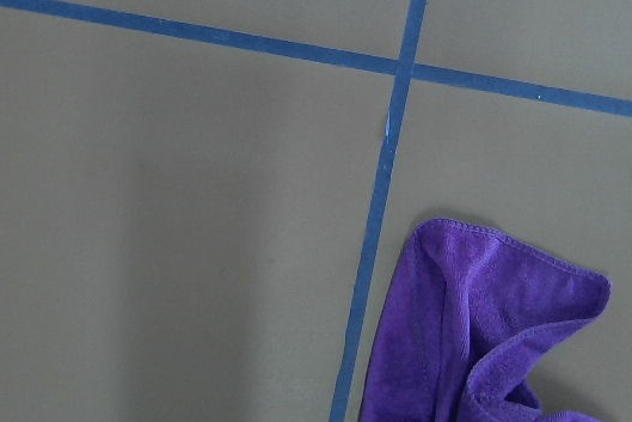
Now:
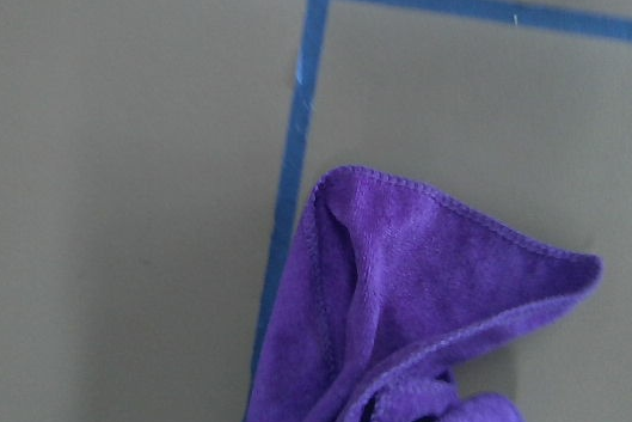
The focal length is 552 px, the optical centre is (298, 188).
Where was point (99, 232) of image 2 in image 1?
[240, 241]
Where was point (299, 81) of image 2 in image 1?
[386, 136]
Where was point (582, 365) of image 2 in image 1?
[581, 338]
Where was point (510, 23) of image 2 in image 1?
[536, 100]
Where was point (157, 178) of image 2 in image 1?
[283, 203]
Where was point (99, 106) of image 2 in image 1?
[243, 151]
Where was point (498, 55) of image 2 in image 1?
[527, 121]
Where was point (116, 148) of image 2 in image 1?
[254, 181]
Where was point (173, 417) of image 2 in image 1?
[290, 375]
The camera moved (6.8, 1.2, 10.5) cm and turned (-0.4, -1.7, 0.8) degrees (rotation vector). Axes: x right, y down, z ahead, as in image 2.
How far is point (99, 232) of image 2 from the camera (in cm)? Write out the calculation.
Match in image 1: (240, 241)
Lens distortion: small
Corrected for the turn = (240, 241) rotated by (0.4, 1.7, -0.8) degrees = (257, 238)
Parallax in x = 257 - 99 = 158 px
Pixels from centre = 257 - 298 = -41 px
Depth = (focal length * move right - pixels from centre * move ahead) / parallax = (552 * 6.8 - (-41) * 10.5) / 158 = (3753.6 - (-430.5)) / 158 = 4184.1 / 158 = 26.5 cm
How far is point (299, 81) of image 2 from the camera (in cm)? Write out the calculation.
Match in image 1: (386, 136)
Lens distortion: small
Corrected for the turn = (386, 136) rotated by (0.4, 1.7, -0.8) degrees = (402, 130)
Parallax in x = 402 - 299 = 103 px
Pixels from centre = 402 - 298 = 104 px
Depth = (focal length * move right - pixels from centre * move ahead) / parallax = (552 * 6.8 - 104 * 10.5) / 103 = (3753.6 - 1092) / 103 = 2661.6 / 103 = 25.8 cm
